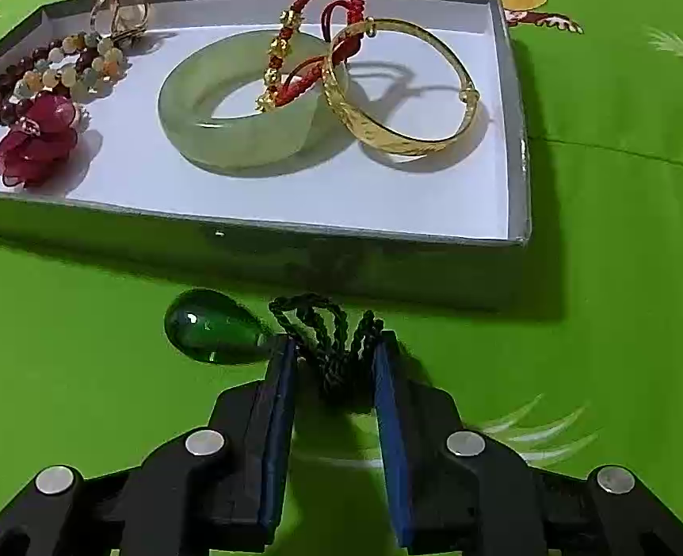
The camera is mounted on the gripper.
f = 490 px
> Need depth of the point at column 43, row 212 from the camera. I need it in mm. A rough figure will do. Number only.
140
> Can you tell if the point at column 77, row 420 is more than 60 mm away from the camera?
yes
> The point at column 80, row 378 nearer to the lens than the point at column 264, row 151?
yes
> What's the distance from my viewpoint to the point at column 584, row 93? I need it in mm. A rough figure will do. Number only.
199
